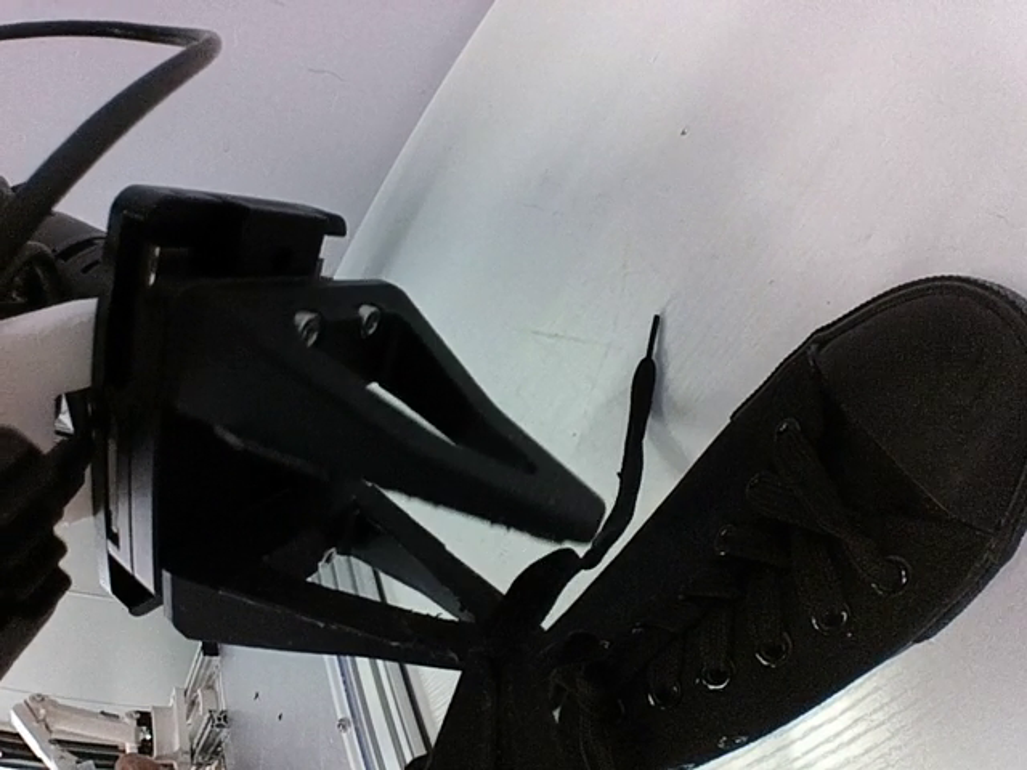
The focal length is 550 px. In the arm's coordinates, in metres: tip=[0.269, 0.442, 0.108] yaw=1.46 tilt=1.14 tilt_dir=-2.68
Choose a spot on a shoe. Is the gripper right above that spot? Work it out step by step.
Shoe: at (851, 509)
Spot straight below the gripper: (680, 639)
Gap right in the picture ≈ 0.047 m
Gap up in the picture ≈ 0.026 m
Picture right, in the arm's axes = (cos(yaw), sin(yaw)) = (cos(1.46), sin(1.46)) = (0.111, 0.994)
Picture up, in the arm's axes = (-sin(yaw), cos(yaw)) = (-0.994, 0.111)
Move = gap right * picture right + gap up * picture up = 0.047 * (0.111, 0.994) + 0.026 * (-0.994, 0.111) = (-0.021, 0.050) m
Target = tip + move = (0.269, 0.442) + (-0.021, 0.050) = (0.248, 0.492) m
Length of the move = sqrt((-0.021)^2 + 0.050^2) = 0.054 m
Lined up (within 0.02 m)? 0.054 >= 0.02, so no
